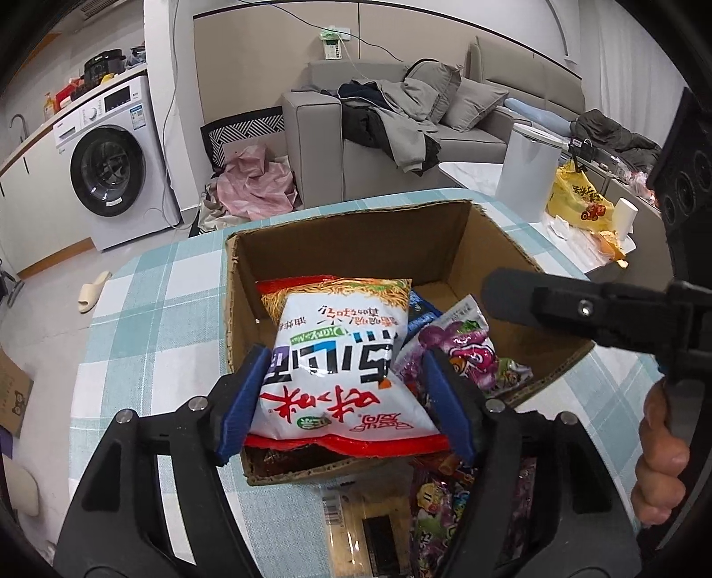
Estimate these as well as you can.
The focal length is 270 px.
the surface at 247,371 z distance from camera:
3.6 inches.
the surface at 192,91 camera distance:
51.1 inches.
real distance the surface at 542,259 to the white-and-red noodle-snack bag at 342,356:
14.8 inches.
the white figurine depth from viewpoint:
White figurine not found.
